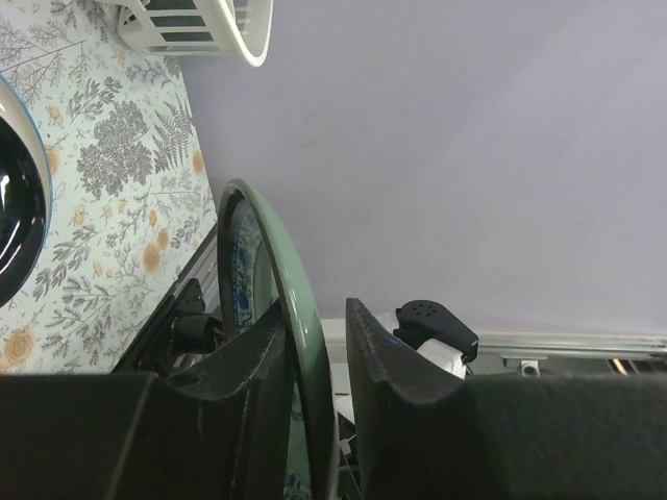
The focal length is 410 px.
Looking through the camera, pixel [216, 372] is about 0.08 m away.
The scene depth at pixel [307, 192] is 0.78 m.
For pixel [417, 241] versus pixel [83, 61], closer to the camera is pixel [83, 61].
The camera sees pixel [622, 110] at a depth of 0.63 m.
The distance between the lens and pixel [486, 191] is 0.73 m.
The photo places pixel [290, 257] at a depth of 0.12 m.
